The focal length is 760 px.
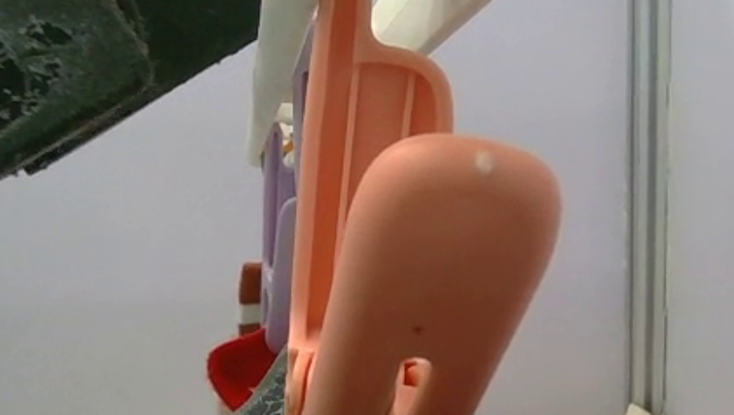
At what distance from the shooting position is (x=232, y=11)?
6.06 inches

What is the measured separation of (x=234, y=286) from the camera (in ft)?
2.48

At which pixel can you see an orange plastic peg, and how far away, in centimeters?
(396, 318), 6.5 centimeters

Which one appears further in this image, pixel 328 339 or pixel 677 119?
pixel 677 119

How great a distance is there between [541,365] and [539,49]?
12.81 inches

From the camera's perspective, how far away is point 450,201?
0.06 meters

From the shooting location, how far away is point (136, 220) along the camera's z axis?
2.436 feet

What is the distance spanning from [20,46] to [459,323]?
53 millimetres

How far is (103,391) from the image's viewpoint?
763 millimetres

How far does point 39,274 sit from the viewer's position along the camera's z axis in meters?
0.74

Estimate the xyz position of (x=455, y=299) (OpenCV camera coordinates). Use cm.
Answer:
(0.8, 0.8, 6.3)

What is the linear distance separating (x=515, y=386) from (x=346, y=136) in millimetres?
741

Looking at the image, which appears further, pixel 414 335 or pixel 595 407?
pixel 595 407

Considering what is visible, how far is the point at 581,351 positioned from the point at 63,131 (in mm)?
772

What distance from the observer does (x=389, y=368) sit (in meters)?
0.07

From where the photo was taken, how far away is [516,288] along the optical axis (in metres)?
0.06

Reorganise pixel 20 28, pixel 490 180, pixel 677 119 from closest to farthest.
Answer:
pixel 490 180
pixel 20 28
pixel 677 119

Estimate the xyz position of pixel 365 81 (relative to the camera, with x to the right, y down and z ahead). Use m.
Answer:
(0.000, -0.016, 0.096)
